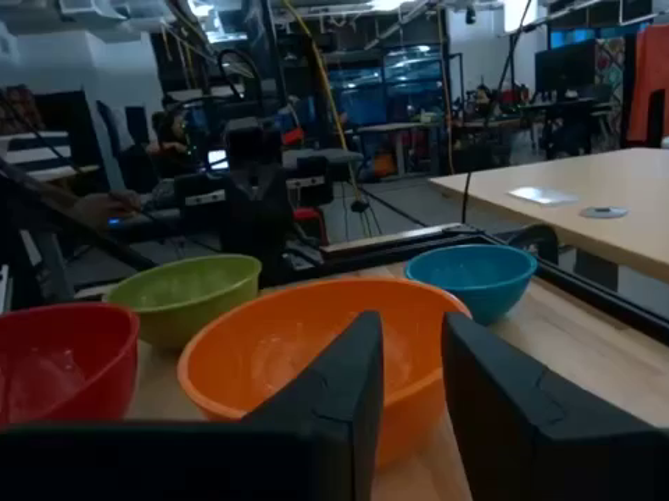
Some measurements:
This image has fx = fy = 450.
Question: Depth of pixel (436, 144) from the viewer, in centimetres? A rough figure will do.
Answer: 529 cm.

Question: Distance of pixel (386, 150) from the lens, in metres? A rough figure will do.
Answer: Roughly 5.39 m from the viewpoint.

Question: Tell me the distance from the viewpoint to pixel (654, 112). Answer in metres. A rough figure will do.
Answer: I'd estimate 3.36 m.

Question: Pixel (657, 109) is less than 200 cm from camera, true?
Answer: No.

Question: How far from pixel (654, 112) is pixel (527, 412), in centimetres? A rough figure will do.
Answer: Estimated: 429 cm.

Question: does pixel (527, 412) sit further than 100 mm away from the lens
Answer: No.

